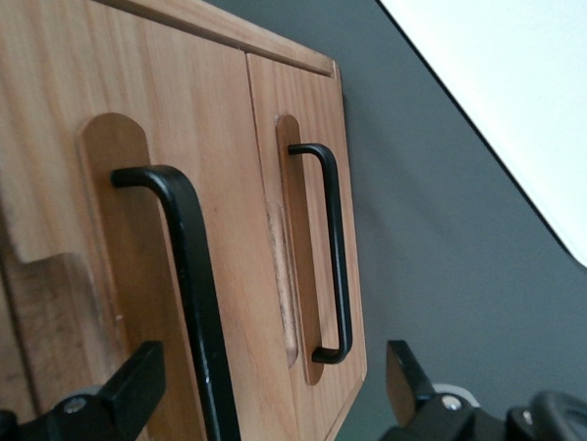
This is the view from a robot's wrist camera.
Operator: What's the camera's distance to the spot at (x=350, y=68)? Give it in mm. Use a full sentence.
Robot: The camera depth at the spot at (x=350, y=68) is 371 mm.
Operator: Give me the depth of the spot at (x=269, y=345). Give it in mm. Use a full sentence.
Robot: From where the picture was taken, the spot at (x=269, y=345) is about 243 mm away.
Operator: How much more distant from the viewpoint is the spot at (x=390, y=303) than the spot at (x=141, y=138)? Give it in mm. Use a full sentence.
Robot: The depth of the spot at (x=390, y=303) exceeds that of the spot at (x=141, y=138) by 245 mm.
Operator: the depth at the spot at (x=133, y=255)? Give it in mm. Use a full sentence.
Robot: The spot at (x=133, y=255) has a depth from the camera of 150 mm.
Operator: How far apart, point to point, are the spot at (x=269, y=345) and the spot at (x=157, y=76)? Give it in mm. Use a full sentence.
Robot: The direct distance between the spot at (x=269, y=345) and the spot at (x=157, y=76) works out to 169 mm.
Operator: What is the distance between the camera and the spot at (x=103, y=217)? Give it in mm. Use a full sentence.
Robot: The photo places the spot at (x=103, y=217) at a depth of 140 mm.
Operator: Straight-line distance, the spot at (x=141, y=138) to the spot at (x=350, y=68)? Give it in mm. Use a full sentence.
Robot: The real-world distance between the spot at (x=141, y=138) and the spot at (x=350, y=68) is approximately 271 mm.
Operator: For this image, is the spot at (x=157, y=76) less than 340 mm away from the camera?
Robot: Yes
